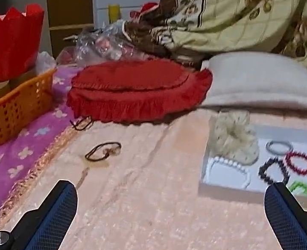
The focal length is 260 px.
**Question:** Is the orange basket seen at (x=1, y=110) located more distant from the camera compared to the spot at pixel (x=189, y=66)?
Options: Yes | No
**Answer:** No

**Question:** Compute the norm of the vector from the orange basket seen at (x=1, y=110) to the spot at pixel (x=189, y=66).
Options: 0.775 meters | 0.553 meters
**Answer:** 0.775 meters

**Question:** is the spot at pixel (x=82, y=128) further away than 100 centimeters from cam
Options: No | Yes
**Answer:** No

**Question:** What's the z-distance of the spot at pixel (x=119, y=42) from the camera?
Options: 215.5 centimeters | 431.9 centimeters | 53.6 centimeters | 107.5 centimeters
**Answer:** 107.5 centimeters

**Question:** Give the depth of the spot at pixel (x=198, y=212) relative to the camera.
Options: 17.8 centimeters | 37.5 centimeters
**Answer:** 37.5 centimeters

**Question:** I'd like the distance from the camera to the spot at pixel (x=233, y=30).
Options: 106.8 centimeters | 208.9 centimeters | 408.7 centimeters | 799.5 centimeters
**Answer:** 106.8 centimeters

